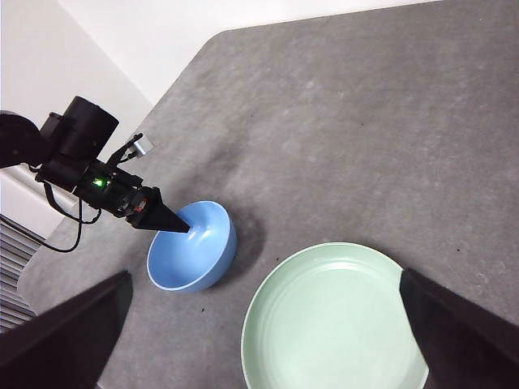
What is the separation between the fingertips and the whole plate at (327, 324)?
about 30.6 cm
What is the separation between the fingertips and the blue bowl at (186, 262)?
about 43.4 cm
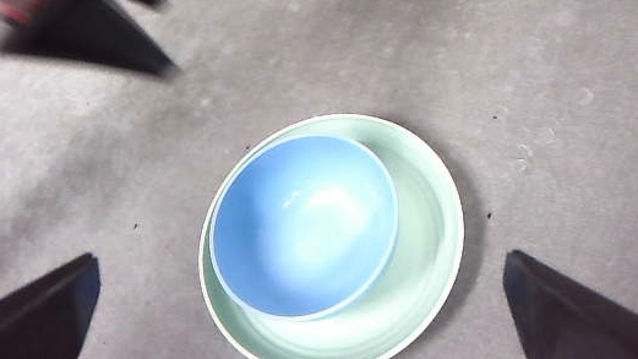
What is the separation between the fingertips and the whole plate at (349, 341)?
about 28.4 cm
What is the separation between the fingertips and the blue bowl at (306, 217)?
about 32.0 cm
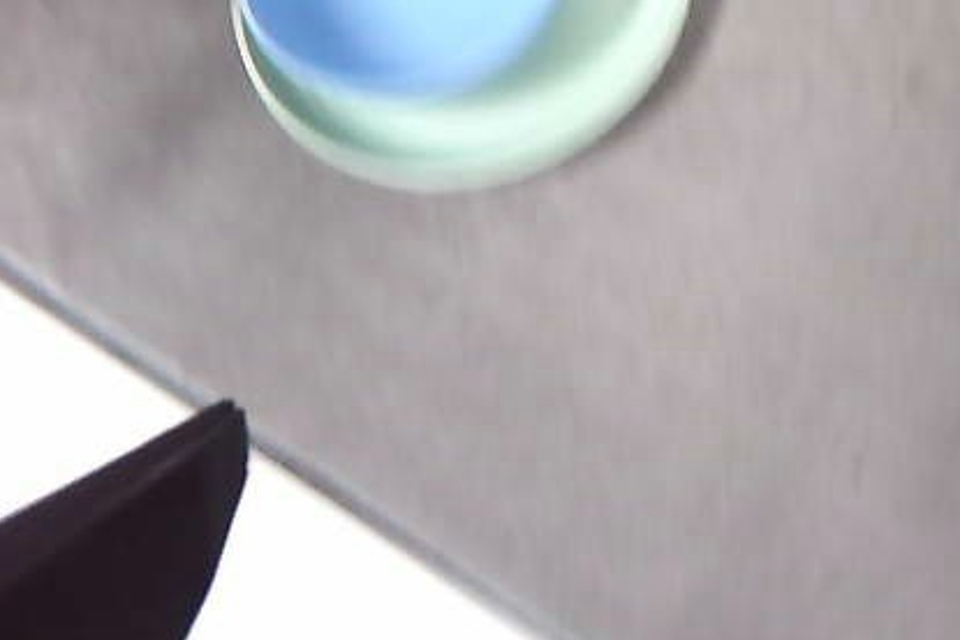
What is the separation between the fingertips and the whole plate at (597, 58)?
about 32.7 cm
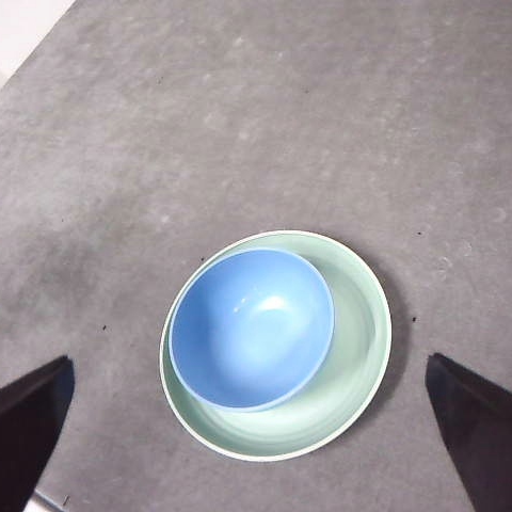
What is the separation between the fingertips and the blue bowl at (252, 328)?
about 31.4 cm
